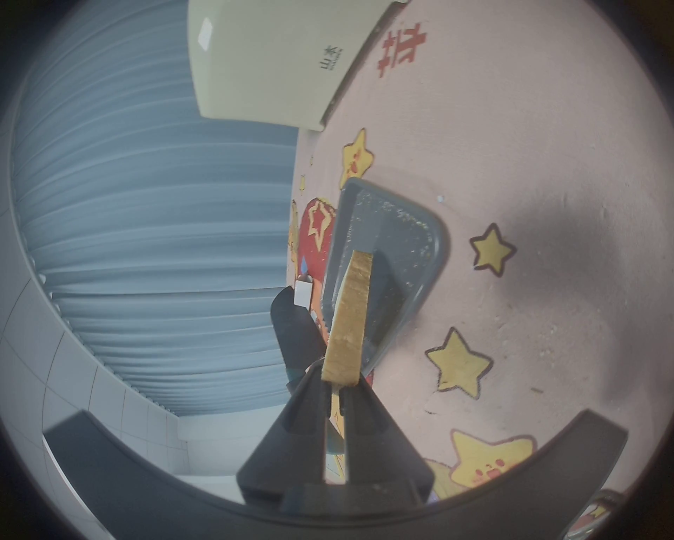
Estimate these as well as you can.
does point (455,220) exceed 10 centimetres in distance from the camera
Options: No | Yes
No

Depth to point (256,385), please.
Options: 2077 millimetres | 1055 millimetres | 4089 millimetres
2077 millimetres

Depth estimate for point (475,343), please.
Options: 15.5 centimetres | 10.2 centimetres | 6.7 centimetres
6.7 centimetres

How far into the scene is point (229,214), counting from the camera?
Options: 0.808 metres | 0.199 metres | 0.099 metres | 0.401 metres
0.808 metres

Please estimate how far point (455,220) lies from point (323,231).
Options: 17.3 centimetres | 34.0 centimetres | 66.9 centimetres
17.3 centimetres

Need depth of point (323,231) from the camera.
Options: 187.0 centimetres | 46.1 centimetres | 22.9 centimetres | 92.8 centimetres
22.9 centimetres

